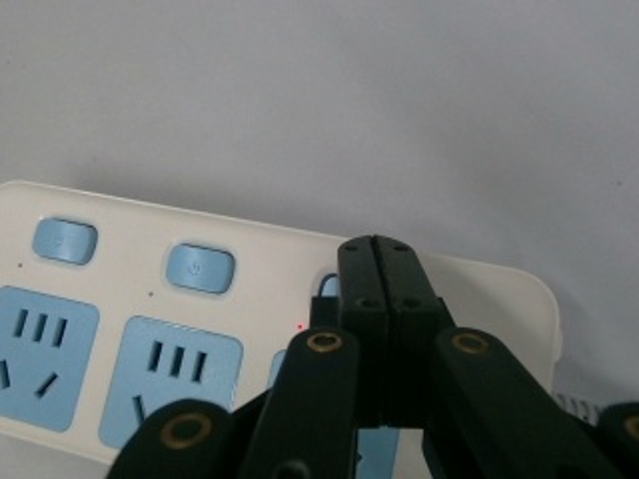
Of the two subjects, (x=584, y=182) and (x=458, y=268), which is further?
(x=584, y=182)

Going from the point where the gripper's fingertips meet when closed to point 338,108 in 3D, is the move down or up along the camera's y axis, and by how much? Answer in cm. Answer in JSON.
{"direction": "up", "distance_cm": 5.1}

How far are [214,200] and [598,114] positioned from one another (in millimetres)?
127

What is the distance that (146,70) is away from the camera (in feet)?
0.535

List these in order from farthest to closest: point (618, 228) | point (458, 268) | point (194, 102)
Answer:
point (194, 102) > point (618, 228) > point (458, 268)

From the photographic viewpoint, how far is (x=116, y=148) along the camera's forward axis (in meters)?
0.160

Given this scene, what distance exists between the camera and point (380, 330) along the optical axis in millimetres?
71

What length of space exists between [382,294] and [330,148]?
8.2 cm

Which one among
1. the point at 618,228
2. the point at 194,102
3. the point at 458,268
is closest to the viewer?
the point at 458,268

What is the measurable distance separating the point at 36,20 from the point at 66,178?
0.070 m

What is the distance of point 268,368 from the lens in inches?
4.29

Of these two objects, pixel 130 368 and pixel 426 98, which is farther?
pixel 426 98

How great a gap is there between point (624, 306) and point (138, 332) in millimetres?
137

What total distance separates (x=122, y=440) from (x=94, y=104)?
12.0cm

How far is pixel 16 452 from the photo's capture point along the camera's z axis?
14.8 centimetres

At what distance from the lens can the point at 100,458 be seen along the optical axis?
0.113m

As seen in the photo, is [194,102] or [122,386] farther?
[194,102]

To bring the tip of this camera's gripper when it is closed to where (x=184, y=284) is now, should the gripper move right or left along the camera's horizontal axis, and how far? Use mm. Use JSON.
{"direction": "left", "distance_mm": 47}

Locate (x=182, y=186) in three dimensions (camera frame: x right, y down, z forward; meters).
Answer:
(-0.048, -0.019, 0.153)

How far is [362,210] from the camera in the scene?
5.55 inches

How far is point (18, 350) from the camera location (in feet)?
0.397

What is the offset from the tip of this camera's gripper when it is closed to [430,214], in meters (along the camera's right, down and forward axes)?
(0.024, -0.014, 0.025)

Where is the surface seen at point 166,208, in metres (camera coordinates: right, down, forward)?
(-0.043, -0.009, 0.122)

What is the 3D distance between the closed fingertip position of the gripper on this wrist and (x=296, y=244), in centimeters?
1.8

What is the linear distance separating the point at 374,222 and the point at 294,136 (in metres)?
0.041

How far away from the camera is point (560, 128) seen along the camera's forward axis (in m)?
0.134

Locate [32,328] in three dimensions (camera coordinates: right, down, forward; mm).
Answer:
(-80, 25, 121)
